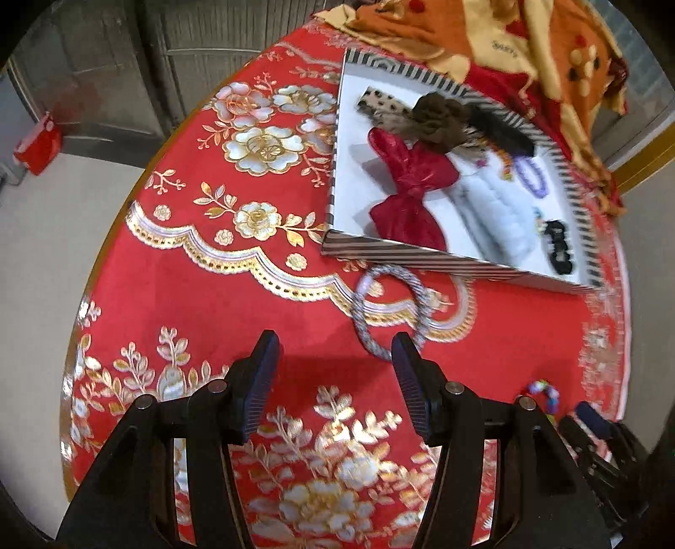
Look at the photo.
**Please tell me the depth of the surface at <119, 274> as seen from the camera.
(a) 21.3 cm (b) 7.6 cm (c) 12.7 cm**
(c)

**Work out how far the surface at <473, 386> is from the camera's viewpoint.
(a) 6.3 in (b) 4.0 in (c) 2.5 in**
(a)

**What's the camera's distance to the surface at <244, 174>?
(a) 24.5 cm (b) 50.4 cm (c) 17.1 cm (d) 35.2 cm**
(c)

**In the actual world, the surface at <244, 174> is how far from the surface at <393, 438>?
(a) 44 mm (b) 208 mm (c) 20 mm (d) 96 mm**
(b)

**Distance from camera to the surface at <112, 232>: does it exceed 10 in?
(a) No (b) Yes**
(a)

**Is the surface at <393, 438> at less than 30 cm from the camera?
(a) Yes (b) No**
(a)

